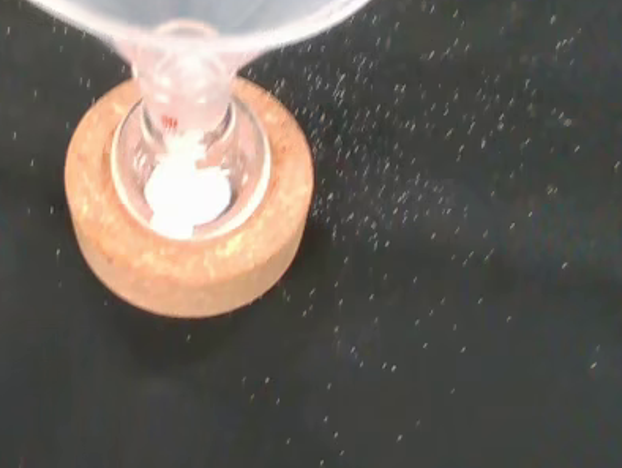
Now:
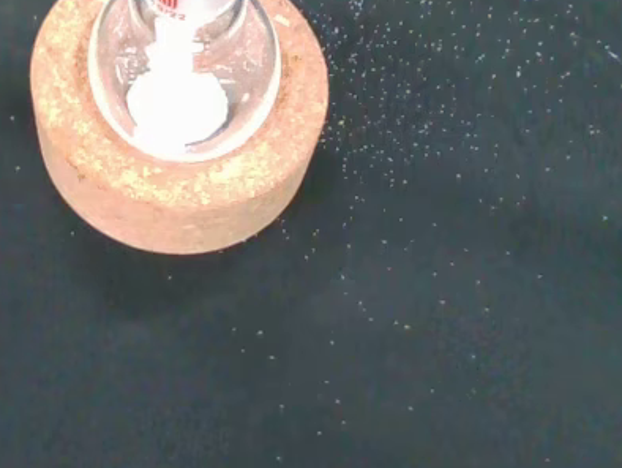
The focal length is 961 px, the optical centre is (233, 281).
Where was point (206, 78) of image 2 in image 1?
[208, 172]
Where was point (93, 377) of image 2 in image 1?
[128, 425]
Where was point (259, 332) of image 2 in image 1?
[267, 380]
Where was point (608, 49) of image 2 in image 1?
[563, 117]
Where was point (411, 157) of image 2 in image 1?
[391, 222]
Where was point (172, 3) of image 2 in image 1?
[173, 125]
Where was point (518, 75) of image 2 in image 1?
[483, 145]
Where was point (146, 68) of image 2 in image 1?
[156, 169]
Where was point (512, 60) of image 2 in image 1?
[477, 133]
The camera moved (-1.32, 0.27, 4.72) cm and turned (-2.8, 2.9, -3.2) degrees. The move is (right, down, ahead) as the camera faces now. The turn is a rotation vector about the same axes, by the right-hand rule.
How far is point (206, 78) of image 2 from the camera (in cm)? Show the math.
Match in image 1: (208, 172)
Lens distortion: small
With the camera's turn undone = (208, 172) rotated by (2.8, -2.9, 3.2) degrees = (166, 121)
Parallax in y = 121 - 78 = 43 px
Pixels from centre = 121 - 281 = -160 px
Depth = (focal length · move down - pixels from centre · move ahead) / parallax = (961 · 0.27 - (-160) · 4.72) / 43 = (259.47 - (-755.2)) / 43 = 1014.67 / 43 = 23.6 cm
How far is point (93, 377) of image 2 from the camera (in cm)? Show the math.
Match in image 1: (128, 425)
Lens distortion: small
With the camera's turn undone = (128, 425) rotated by (2.8, -2.9, 3.2) degrees = (73, 371)
Parallax in x = 73 - 93 = -20 px
Pixels from centre = 73 - 233 = -160 px
Depth = (focal length · move right - pixels from centre · move ahead) / parallax = (961 · (-1.32) - (-160) · 4.72) / (-20) = (-1268.52 - (-755.2)) / (-20) = -513.32 / (-20) = 25.7 cm
